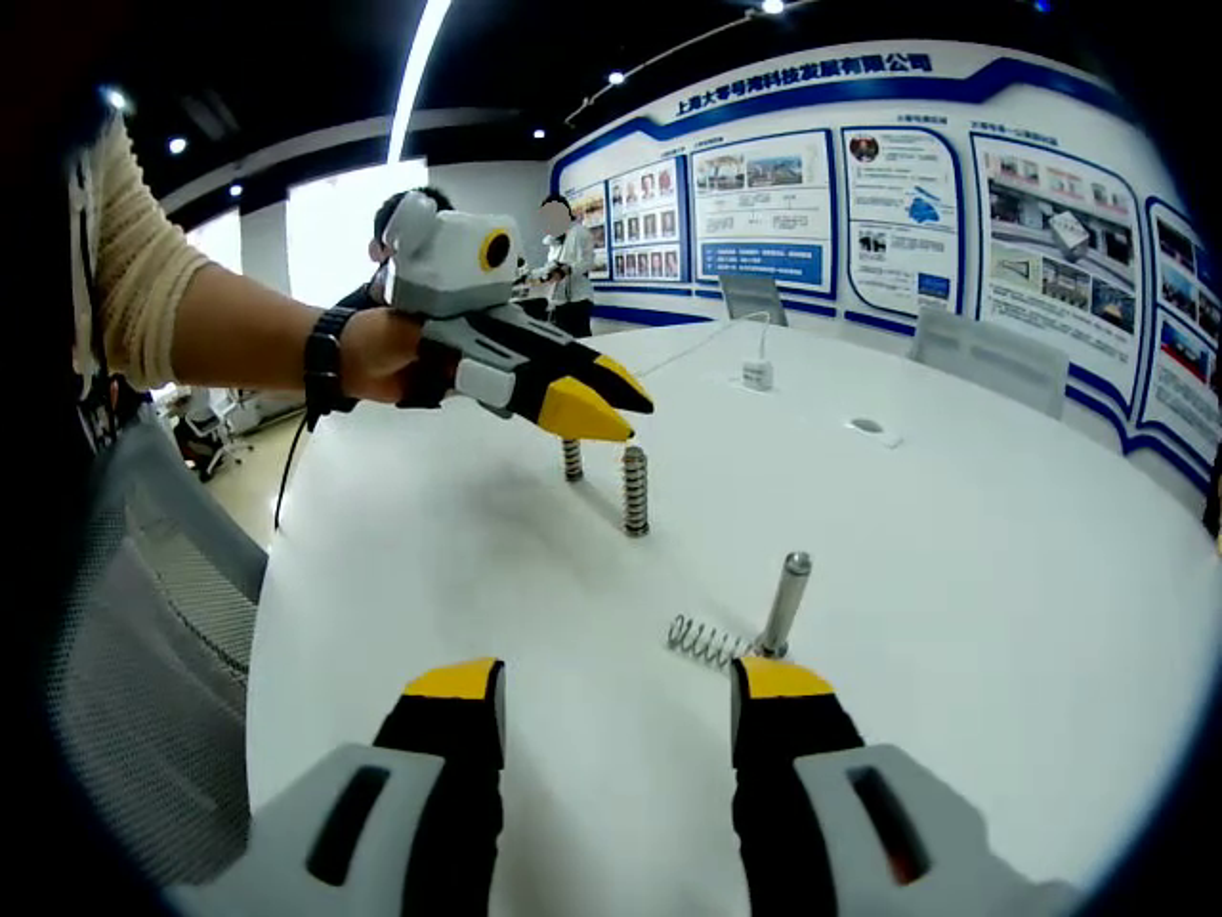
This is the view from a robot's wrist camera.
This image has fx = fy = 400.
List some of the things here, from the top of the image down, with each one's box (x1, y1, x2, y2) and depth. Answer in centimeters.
- wall poster: [691, 130, 836, 296], 200.4 cm
- wall poster: [609, 159, 689, 283], 282.7 cm
- wall poster: [567, 181, 609, 279], 352.8 cm
- gray mesh chair: [718, 275, 789, 327], 188.6 cm
- black wristwatch: [304, 308, 357, 432], 20.2 cm
- metal spring: [561, 439, 584, 481], 31.3 cm
- metal spring: [622, 445, 649, 537], 24.9 cm
- metal pin: [756, 552, 811, 657], 14.3 cm
- metal spring: [666, 613, 754, 669], 18.0 cm

